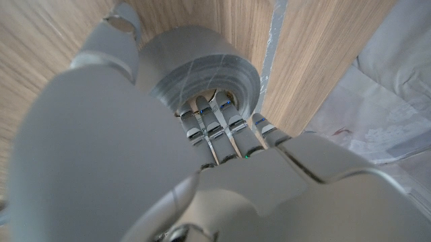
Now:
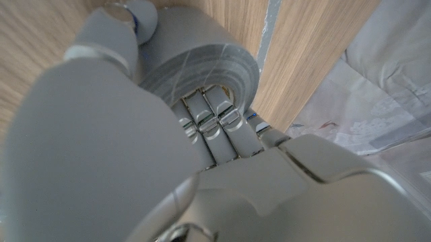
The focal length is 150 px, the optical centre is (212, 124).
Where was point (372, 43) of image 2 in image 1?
[384, 49]
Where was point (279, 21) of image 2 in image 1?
[283, 33]
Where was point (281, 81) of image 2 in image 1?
[289, 87]
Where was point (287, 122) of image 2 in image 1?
[298, 128]
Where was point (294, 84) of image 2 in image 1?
[303, 90]
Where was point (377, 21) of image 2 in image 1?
[389, 28]
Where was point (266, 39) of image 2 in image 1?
[271, 50]
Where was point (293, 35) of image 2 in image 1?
[298, 44]
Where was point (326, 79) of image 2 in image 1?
[338, 85]
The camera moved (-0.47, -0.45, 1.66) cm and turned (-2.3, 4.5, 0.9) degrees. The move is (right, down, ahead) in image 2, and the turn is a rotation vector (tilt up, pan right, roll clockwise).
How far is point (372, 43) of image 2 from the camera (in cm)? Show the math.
In image 1: (384, 49)
Lens distortion: small, but non-square pixels can throw off triangulation
Depth: about 28.8 cm
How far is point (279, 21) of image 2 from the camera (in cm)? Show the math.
In image 1: (283, 33)
Lens distortion: small, but non-square pixels can throw off triangulation
Depth: about 17.1 cm
